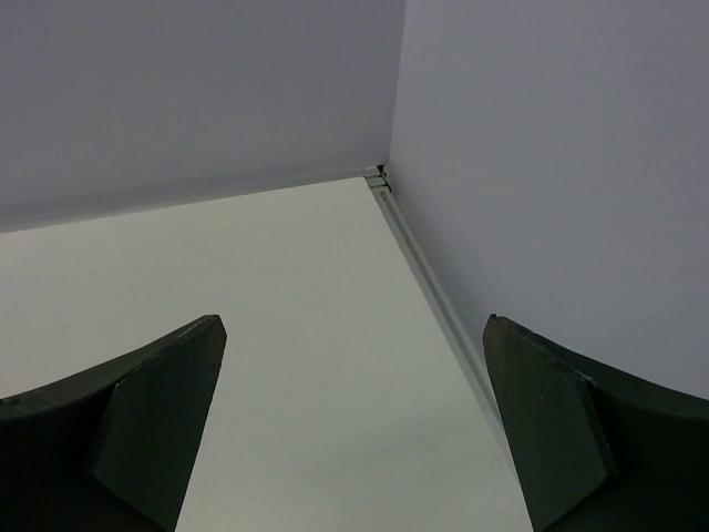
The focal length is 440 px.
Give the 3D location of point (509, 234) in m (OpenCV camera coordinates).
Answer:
(0.183, -0.034, 0.503)

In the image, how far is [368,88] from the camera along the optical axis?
0.72m

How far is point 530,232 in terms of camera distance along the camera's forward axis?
46.3 centimetres

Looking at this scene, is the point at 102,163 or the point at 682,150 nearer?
the point at 682,150

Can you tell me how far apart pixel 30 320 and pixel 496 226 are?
0.61 meters

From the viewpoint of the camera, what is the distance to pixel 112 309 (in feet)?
1.92

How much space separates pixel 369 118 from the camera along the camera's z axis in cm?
77.1

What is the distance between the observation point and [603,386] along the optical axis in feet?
0.27

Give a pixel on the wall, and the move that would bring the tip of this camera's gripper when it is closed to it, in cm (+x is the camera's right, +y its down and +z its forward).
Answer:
(554, 166), offset (19.3, -11.3, 26.1)

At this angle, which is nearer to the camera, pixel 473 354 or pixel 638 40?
pixel 638 40

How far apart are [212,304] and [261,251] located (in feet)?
0.38

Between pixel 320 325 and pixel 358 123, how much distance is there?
0.39m

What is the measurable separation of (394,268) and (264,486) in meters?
0.34

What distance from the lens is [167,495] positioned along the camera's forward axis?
0.351 ft

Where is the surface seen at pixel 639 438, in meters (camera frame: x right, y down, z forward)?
(0.044, 0.027, 0.066)

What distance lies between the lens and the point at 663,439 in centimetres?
6.1

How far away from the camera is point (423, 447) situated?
1.562 ft

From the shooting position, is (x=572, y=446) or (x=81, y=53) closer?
(x=572, y=446)
